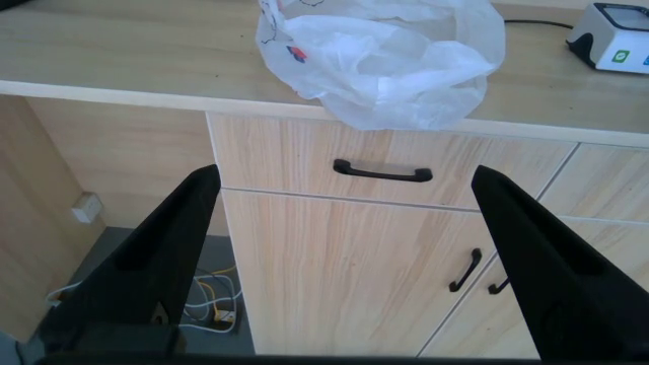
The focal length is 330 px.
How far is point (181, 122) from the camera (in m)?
0.925
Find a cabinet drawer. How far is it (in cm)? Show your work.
Location: (278, 153)
Edge pixels: (216, 149), (549, 178)
Size in the image = sqrt((549 - 216)^2 + (178 - 149)^2) = 334 px
True size: about 43.5 cm
Depth = focal length * true size / size in the image = 330 * 43.5 / 334 = 43.0 cm
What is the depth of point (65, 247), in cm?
116.1
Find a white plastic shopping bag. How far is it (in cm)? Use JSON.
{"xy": [392, 59], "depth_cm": 30.2}
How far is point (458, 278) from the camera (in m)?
0.605
